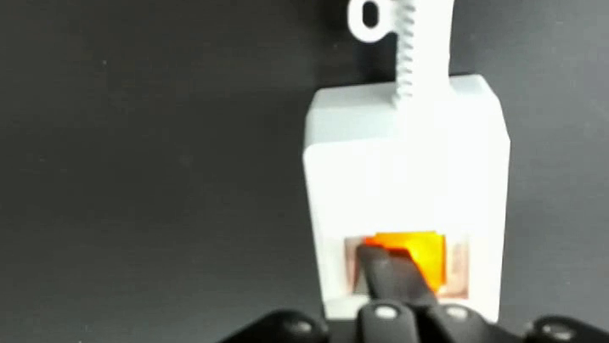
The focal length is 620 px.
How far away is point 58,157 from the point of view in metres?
0.210

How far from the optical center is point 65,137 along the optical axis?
206 millimetres

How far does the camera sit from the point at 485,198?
16.6 cm

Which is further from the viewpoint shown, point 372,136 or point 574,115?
point 574,115

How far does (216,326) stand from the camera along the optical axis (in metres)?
0.243

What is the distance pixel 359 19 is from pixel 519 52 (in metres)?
0.045

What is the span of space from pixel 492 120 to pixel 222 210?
9.6 cm

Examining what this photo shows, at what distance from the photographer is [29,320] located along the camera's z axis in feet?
0.828

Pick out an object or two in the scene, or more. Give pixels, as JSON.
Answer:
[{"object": "extension cable", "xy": [407, 183]}]

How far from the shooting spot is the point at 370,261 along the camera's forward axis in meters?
0.157

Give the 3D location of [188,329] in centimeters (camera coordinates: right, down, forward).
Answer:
(-4.7, 6.4, 24.6)

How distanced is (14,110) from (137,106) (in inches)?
1.67

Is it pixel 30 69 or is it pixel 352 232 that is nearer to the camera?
pixel 352 232

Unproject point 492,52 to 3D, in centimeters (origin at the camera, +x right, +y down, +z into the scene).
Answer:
(5.2, -3.3, 17.8)

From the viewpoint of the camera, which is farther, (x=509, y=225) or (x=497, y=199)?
(x=509, y=225)

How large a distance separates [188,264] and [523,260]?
11.8 cm

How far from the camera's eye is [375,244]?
0.169 metres

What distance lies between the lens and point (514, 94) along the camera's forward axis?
18.4 centimetres
